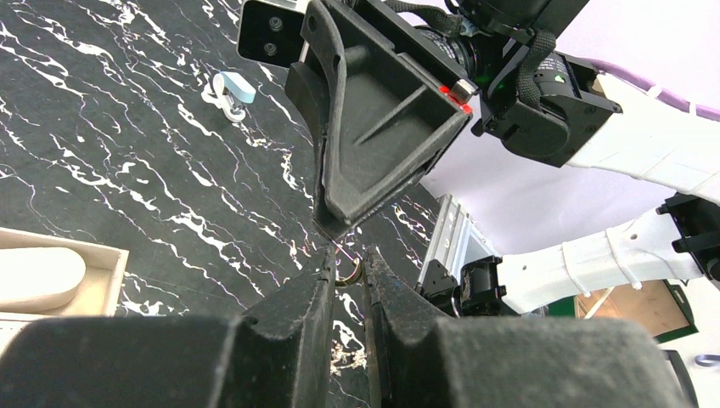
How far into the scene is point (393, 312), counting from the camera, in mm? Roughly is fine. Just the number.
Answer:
78
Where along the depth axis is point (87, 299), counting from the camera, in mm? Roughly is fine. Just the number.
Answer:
252
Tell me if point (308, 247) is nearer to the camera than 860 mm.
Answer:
Yes
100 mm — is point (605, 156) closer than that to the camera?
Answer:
No
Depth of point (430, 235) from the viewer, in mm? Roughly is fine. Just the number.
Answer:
689
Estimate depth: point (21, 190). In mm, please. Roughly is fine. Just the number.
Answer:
315
